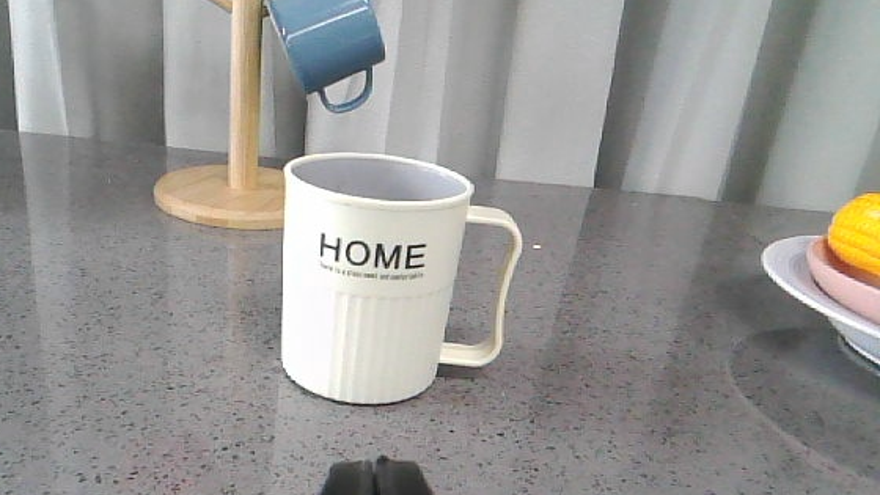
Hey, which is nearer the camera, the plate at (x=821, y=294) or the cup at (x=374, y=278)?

Pretty sure it's the cup.

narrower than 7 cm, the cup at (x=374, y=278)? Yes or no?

No

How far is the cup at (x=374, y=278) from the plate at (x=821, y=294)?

Roughly 11.1 in in a straight line.

